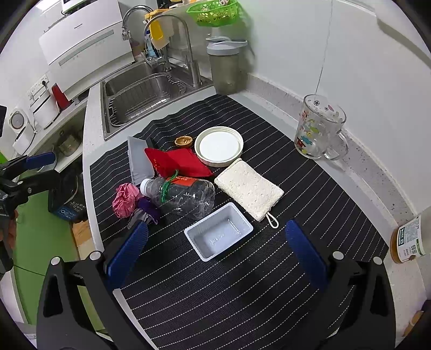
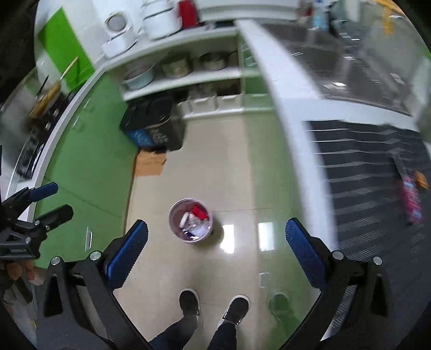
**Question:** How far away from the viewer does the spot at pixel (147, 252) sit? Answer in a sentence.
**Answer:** Its depth is about 37.7 inches.

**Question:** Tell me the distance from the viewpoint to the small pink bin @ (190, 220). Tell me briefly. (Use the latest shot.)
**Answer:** 34.7 inches or so.

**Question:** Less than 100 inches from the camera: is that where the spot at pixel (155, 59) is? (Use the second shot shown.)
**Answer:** Yes.

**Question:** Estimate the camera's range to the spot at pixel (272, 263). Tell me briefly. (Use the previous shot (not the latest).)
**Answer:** 8.4 inches or so.

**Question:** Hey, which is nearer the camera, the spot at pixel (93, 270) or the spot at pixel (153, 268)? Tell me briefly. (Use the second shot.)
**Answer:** The spot at pixel (93, 270), by the look of it.

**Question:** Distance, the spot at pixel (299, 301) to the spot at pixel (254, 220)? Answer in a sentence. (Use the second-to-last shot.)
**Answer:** It's about 6.2 inches.

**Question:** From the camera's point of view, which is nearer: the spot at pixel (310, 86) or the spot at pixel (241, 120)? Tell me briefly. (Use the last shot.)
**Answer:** Closer: the spot at pixel (310, 86)

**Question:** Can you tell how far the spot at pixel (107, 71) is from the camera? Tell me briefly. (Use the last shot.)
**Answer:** Around 31.8 inches.

